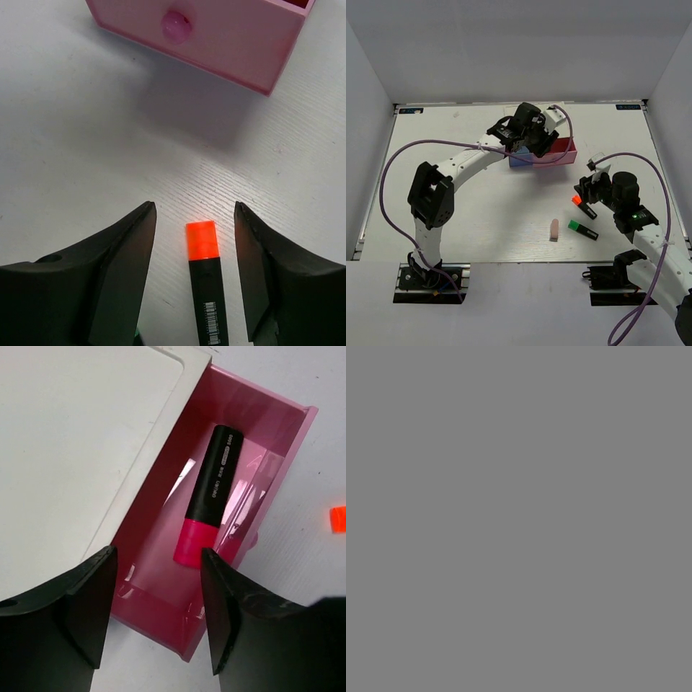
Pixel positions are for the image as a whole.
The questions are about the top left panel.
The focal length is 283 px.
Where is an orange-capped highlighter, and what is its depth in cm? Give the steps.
Pixel: (207, 288)
Edge pixels: (191, 285), (222, 282)
Size in the image = √((222 − 191)² + (285 − 282)²) = 31 px
Actual size ≈ 2.6 cm
Distance from the camera = focal length × actual size ÷ size in the image = 283 × 2.6 ÷ 31 = 23.7 cm
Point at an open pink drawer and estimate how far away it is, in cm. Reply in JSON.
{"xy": [199, 36], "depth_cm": 18.5}
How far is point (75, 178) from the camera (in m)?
0.272
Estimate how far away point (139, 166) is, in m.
0.277
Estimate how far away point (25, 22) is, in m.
0.320
